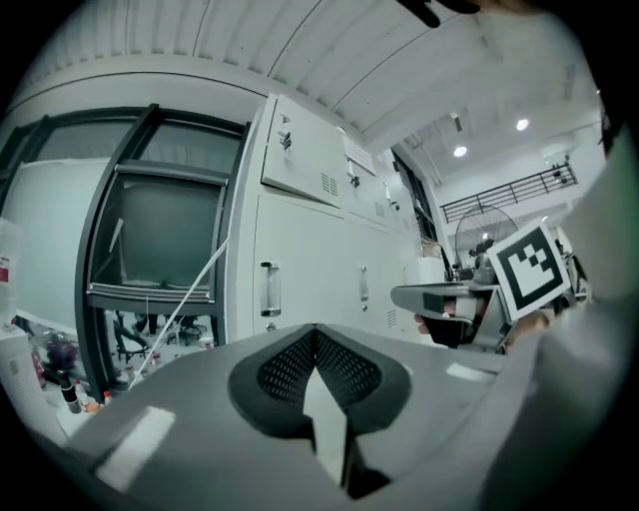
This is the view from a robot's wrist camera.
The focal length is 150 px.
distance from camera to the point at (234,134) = 108 cm
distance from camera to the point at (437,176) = 453 cm
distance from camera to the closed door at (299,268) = 33 cm
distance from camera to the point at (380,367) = 6 cm
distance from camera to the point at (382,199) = 66 cm
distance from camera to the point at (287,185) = 34 cm
